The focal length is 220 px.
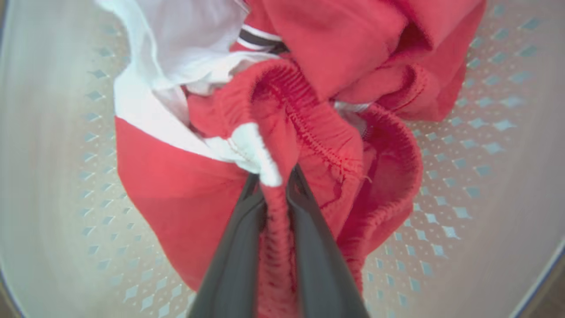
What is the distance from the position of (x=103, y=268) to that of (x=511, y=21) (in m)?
0.275

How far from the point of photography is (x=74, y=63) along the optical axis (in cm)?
11.1

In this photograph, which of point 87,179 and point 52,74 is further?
point 87,179

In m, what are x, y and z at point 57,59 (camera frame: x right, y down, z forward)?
(-0.114, -0.047, 0.103)

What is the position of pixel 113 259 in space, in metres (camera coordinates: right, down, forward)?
(-0.118, 0.075, 0.146)

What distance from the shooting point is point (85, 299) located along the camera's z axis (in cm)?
12.1

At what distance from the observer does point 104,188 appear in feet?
0.504

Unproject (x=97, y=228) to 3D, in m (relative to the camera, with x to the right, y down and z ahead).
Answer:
(-0.130, 0.054, 0.147)

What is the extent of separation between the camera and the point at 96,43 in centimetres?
11.7

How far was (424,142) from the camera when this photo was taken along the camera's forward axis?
14.4 centimetres

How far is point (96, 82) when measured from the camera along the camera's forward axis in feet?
0.415

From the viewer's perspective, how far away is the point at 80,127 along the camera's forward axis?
0.127 metres

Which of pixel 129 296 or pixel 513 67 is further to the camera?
pixel 129 296

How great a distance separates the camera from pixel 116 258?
0.147m

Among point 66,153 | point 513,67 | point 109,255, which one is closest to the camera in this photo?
point 513,67

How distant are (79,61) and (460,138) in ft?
0.715

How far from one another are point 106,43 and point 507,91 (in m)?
0.217

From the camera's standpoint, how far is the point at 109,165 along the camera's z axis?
0.154m

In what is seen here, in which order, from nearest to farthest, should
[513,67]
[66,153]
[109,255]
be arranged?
[513,67] < [66,153] < [109,255]

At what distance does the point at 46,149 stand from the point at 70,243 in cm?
6.2

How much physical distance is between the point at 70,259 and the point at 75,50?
0.407 feet

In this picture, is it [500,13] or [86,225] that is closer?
[500,13]

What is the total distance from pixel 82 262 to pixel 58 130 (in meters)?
0.084
